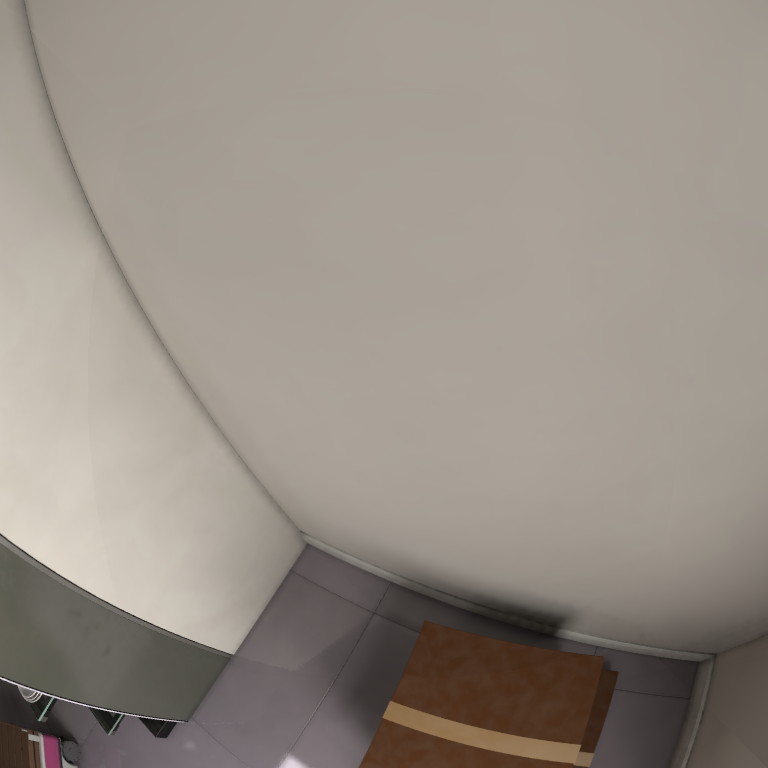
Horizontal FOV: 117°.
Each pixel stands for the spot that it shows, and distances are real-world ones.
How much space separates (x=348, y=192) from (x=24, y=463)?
801 millimetres

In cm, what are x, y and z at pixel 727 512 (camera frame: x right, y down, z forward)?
(46.4, 17.4, 33.8)

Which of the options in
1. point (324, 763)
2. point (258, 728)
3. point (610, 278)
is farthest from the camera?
point (258, 728)

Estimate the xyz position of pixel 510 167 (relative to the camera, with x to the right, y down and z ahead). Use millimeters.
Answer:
(95, -163, 241)

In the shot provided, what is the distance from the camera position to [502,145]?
0.761 ft

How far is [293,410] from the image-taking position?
681 millimetres

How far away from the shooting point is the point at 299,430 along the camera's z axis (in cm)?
72.9

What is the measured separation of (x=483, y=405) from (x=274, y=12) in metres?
0.47

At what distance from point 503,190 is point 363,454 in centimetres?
51.3

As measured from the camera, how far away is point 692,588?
48.6 cm

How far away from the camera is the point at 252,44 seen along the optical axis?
236 mm

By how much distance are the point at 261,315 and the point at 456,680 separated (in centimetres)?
86.5

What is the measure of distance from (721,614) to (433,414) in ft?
2.84

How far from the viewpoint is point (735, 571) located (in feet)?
1.30

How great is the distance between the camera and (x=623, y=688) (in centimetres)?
77.4

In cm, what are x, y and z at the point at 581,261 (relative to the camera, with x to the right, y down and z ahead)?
(15.9, -9.9, 26.5)

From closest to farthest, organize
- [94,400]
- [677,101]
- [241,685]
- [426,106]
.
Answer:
[677,101] < [426,106] < [94,400] < [241,685]

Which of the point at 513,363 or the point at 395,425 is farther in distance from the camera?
the point at 395,425

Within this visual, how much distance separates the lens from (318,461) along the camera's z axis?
2.607 ft

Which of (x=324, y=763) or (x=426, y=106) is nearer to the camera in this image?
(x=426, y=106)

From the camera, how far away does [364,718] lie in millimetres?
912

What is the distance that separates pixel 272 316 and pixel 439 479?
36.7 centimetres

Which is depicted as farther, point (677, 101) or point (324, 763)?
point (324, 763)
